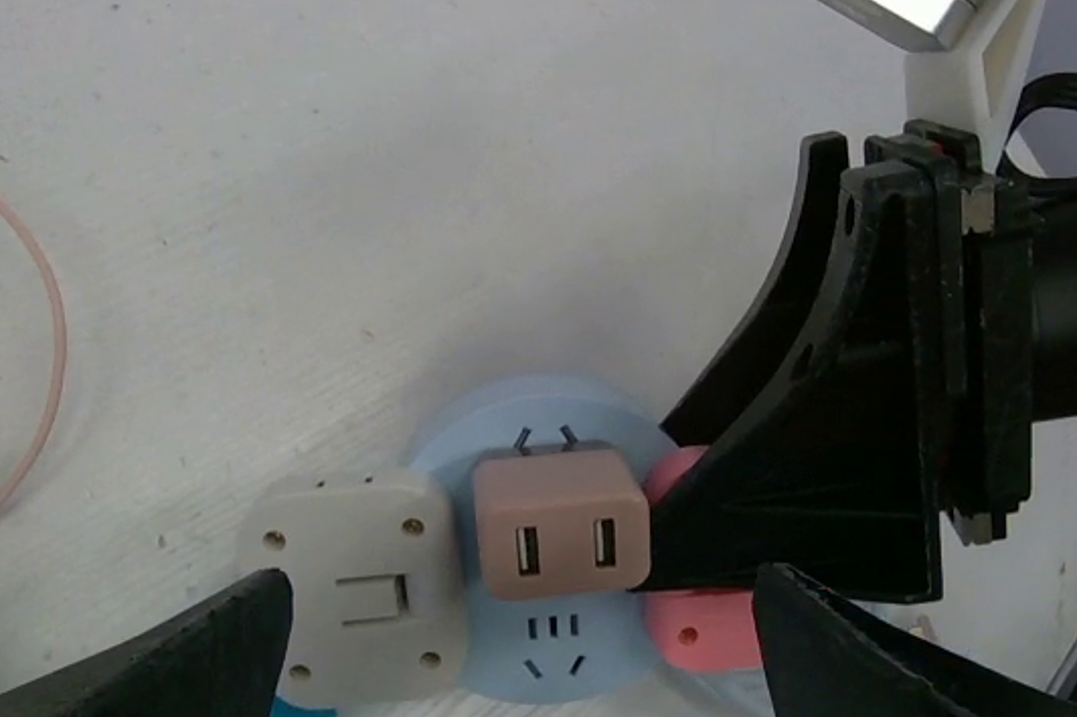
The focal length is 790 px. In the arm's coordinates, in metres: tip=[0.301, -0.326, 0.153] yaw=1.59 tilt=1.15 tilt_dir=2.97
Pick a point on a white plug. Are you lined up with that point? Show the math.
White plug: pixel (363, 543)
Spot straight below the gripper: (433, 602)
Error right in the picture ≈ -0.020 m
Error up in the picture ≈ 0.014 m
Picture right, in the arm's axes = (cos(yaw), sin(yaw)) = (cos(1.59), sin(1.59)) = (-0.019, 1.000)
Picture up, in the arm's axes = (-sin(yaw), cos(yaw)) = (-1.000, -0.019)
Move = error right × picture right + error up × picture up = -0.020 × (-0.019, 1.000) + 0.014 × (-1.000, -0.019) = (-0.014, -0.020) m
New position = tip + move = (0.301, -0.326) + (-0.014, -0.020) = (0.287, -0.346) m
Length of the move = √((-0.014)² + (-0.020)²) = 0.024 m
Lined up (within 0.02 m)? 0.024 ≥ 0.02, so no
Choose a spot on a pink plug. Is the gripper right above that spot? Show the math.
Pink plug: pixel (701, 628)
Spot straight below the gripper: (433, 602)
Error right in the picture ≈ 0.075 m
Error up in the picture ≈ -0.005 m
Picture right, in the arm's axes = (cos(yaw), sin(yaw)) = (cos(1.59), sin(1.59)) = (-0.019, 1.000)
Picture up, in the arm's axes = (-sin(yaw), cos(yaw)) = (-1.000, -0.019)
Move = error right × picture right + error up × picture up = 0.075 × (-0.019, 1.000) + (-0.005) × (-1.000, -0.019) = (0.004, 0.075) m
New position = tip + move = (0.301, -0.326) + (0.004, 0.075) = (0.305, -0.251) m
Length of the move = √(0.004² + 0.075²) = 0.075 m
Lined up (within 0.02 m)? 0.075 ≥ 0.02, so no
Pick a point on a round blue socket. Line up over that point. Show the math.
Round blue socket: pixel (557, 649)
Spot straight below the gripper: (433, 602)
Error right in the picture ≈ 0.042 m
Error up in the picture ≈ -0.011 m
Picture right, in the arm's axes = (cos(yaw), sin(yaw)) = (cos(1.59), sin(1.59)) = (-0.019, 1.000)
Picture up, in the arm's axes = (-sin(yaw), cos(yaw)) = (-1.000, -0.019)
Move = error right × picture right + error up × picture up = 0.042 × (-0.019, 1.000) + (-0.011) × (-1.000, -0.019) = (0.010, 0.042) m
New position = tip + move = (0.301, -0.326) + (0.010, 0.042) = (0.311, -0.284) m
Length of the move = √(0.010² + 0.042²) = 0.043 m
Already lined up (within 0.02 m)? 0.043 ≥ 0.02, so no
